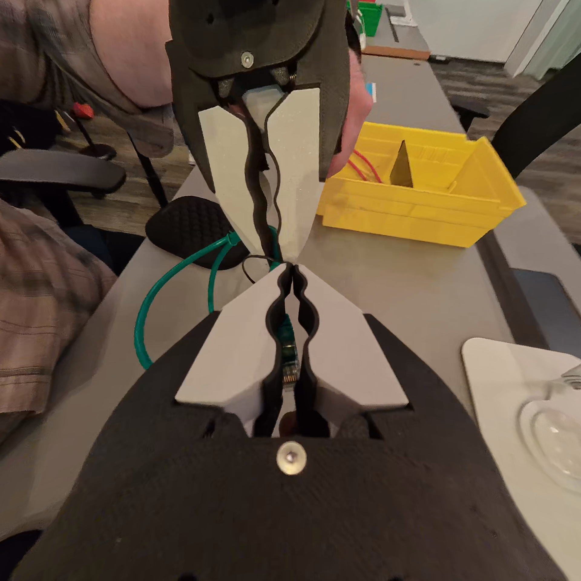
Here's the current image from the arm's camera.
Prompt: Checking: how far is the surface at 159,38 from my camera right now? [m]
Response: 0.209

Prompt: How much farther from the viewer is the surface at 565,151 than the surface at 332,115? [m]
Response: 2.139

Prompt: From the camera, how far is the surface at 461,242? [m]
Response: 0.423

Prompt: The surface at 568,174 is how far from the surface at 503,238? [m]
Response: 2.605

Prompt: If you measured from the camera, how much farther would the surface at 568,174 be than the surface at 503,238? [m]
Response: 1.559

Prompt: Estimate the camera's range to the surface at 95,128. [m]
Response: 2.069

Prompt: How far is the surface at 332,115 away from the surface at 565,151? [m]
Response: 3.519

